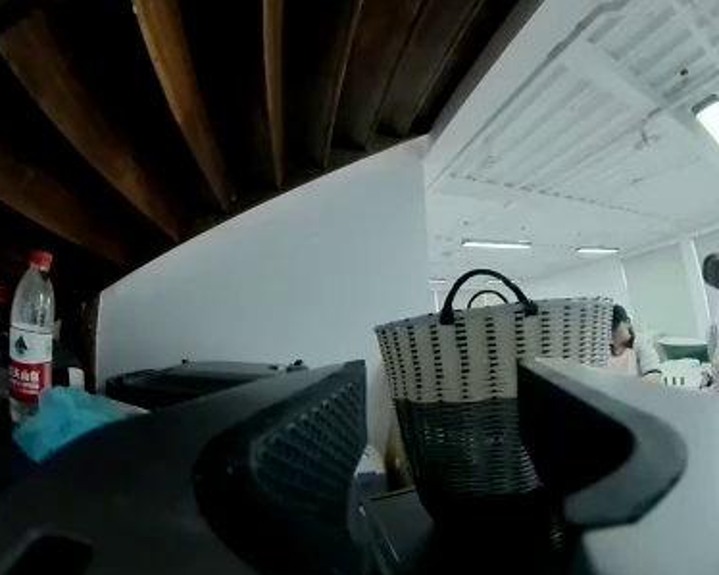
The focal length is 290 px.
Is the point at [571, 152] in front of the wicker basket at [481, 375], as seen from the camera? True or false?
False

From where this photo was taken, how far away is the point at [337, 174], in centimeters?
Approximately 163.7 centimeters.

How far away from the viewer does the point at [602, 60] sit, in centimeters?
87.2 centimeters from the camera.

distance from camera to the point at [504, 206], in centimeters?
It's 295.5 centimeters away.

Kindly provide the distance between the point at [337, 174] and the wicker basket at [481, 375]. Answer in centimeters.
150.3 centimeters or so.

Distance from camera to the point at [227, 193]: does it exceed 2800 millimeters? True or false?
False

